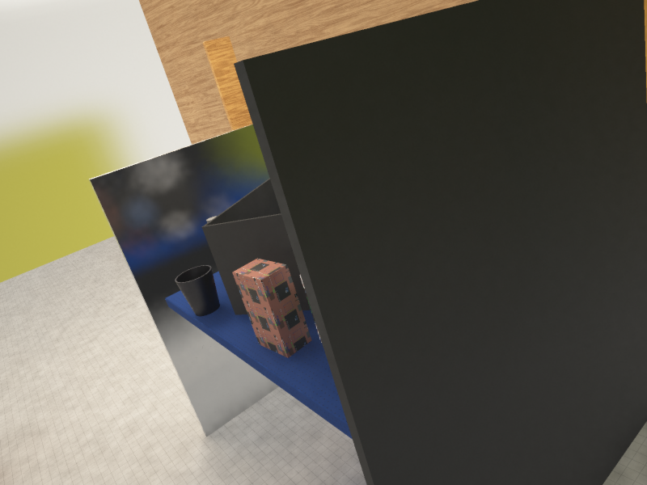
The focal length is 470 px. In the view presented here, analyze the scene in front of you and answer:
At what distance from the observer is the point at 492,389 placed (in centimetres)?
79.7

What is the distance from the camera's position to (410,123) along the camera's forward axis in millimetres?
601

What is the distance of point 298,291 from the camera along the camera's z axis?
989mm

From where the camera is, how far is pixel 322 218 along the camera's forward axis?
0.538 m

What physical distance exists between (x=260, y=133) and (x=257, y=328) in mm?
495

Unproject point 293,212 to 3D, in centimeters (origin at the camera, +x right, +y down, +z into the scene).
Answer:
(-3.3, -3.2, 51.3)

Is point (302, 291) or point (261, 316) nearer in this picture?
point (261, 316)

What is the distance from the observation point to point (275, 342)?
86.2 cm

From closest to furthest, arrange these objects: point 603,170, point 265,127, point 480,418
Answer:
1. point 265,127
2. point 480,418
3. point 603,170

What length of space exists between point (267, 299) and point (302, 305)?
0.658 feet

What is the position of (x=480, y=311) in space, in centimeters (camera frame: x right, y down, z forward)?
(25.0, 11.0, 74.7)

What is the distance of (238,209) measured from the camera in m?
1.127

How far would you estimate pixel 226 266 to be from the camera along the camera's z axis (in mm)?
1022

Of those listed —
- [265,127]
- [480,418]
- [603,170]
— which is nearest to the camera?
[265,127]

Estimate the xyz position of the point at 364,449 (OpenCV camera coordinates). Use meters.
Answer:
(0.055, 0.276, 0.629)

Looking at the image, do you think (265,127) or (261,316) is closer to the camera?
(265,127)

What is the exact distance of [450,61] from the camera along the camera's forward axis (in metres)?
0.630

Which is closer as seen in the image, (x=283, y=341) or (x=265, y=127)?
(x=265, y=127)

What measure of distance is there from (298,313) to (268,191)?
0.502m

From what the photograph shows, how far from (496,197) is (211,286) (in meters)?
0.672

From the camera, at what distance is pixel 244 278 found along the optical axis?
840 mm

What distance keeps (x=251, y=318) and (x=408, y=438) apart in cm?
36.6

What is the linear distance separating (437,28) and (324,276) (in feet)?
1.159
